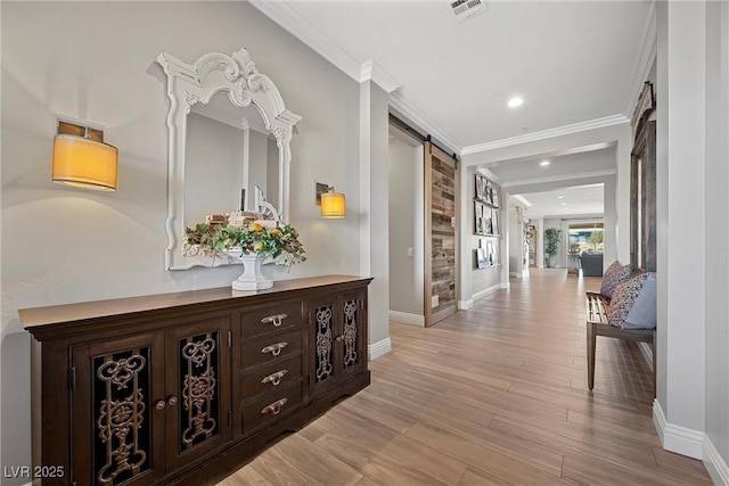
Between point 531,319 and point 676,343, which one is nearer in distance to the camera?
point 676,343

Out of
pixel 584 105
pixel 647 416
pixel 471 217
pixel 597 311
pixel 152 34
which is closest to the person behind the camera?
pixel 152 34

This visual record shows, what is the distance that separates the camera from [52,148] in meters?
1.29

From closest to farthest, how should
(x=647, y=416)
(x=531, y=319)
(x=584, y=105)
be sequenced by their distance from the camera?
(x=647, y=416), (x=584, y=105), (x=531, y=319)

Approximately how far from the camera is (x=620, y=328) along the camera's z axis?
2279 mm

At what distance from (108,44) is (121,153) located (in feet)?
1.74

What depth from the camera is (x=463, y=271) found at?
533cm

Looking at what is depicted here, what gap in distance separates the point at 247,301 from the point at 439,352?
2360 mm

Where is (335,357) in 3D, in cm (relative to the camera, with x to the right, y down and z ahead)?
(-21, 85, 218)

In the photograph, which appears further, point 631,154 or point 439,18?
point 631,154

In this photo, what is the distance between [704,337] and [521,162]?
4701 mm

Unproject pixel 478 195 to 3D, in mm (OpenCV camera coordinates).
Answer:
(2334, -975, 5996)

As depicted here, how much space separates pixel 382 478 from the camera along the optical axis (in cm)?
149

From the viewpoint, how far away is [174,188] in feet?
5.46

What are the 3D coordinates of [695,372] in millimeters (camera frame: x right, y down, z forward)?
(1807, 709, 1606)

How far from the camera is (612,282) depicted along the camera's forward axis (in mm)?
3529

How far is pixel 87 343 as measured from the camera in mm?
1102

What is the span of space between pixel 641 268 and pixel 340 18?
3898 millimetres

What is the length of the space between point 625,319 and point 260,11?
3.59 metres

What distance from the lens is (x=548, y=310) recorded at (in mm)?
5195

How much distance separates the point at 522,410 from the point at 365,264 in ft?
5.68

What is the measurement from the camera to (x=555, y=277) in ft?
34.8
